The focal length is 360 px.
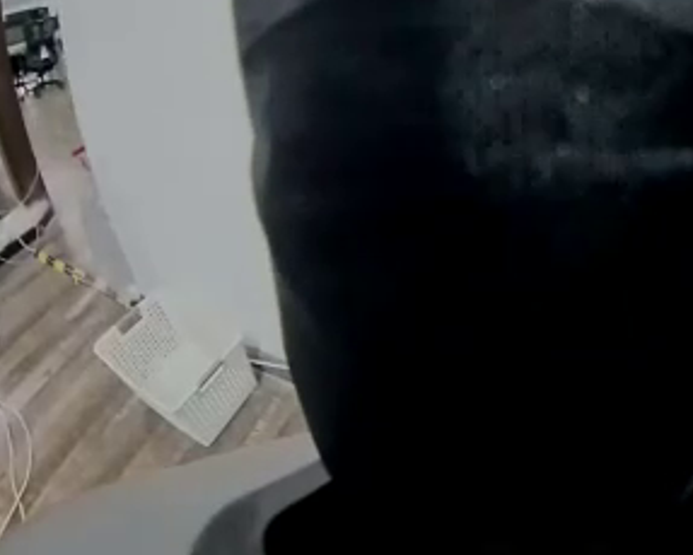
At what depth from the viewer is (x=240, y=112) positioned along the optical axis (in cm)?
59.5

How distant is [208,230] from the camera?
823mm

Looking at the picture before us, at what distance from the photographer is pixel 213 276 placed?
3.029ft

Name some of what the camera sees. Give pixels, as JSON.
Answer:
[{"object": "folded umbrella", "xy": [561, 97]}]

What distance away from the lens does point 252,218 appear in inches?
28.63

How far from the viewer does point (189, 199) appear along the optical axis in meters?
0.798

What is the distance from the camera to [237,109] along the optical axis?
0.596 m

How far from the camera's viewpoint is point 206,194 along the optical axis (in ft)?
2.488

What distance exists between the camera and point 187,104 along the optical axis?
65.4 cm
